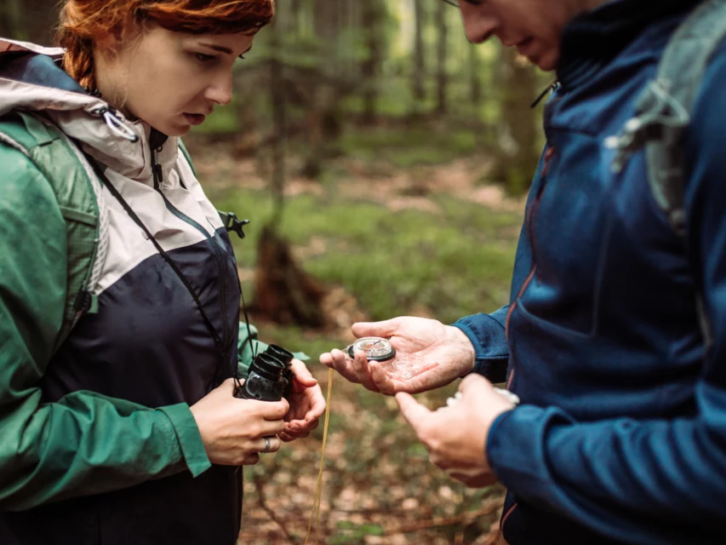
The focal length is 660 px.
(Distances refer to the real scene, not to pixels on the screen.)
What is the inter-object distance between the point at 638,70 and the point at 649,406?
25.7 inches

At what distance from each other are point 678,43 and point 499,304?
6924mm

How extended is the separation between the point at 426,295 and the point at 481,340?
235 inches

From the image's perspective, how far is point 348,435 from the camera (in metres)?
5.42

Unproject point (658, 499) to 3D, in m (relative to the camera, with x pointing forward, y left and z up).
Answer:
(1.12, -0.51, -0.40)

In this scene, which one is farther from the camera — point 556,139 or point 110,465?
point 110,465

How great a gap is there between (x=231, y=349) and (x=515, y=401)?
3.22 feet

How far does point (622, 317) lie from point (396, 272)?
737 cm

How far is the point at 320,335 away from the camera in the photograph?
7089 millimetres

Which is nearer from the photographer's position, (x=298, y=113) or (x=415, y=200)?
(x=415, y=200)

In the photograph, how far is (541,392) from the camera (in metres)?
1.45

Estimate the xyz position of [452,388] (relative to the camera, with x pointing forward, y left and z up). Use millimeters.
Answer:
(5992, -822, -1067)

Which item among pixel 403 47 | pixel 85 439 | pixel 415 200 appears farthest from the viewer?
pixel 403 47

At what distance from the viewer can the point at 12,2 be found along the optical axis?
15.1 ft

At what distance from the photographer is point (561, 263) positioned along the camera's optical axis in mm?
1326

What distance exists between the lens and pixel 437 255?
955 centimetres

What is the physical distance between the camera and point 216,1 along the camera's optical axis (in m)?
1.83

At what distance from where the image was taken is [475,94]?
2818 cm

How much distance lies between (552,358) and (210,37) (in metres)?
1.30

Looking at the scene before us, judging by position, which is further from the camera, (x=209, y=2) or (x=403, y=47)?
(x=403, y=47)

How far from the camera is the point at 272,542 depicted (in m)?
3.99

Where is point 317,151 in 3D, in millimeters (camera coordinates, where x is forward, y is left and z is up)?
(15200, 1057, 2803)

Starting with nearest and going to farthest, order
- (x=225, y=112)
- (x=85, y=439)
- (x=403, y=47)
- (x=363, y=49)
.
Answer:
(x=85, y=439), (x=363, y=49), (x=225, y=112), (x=403, y=47)
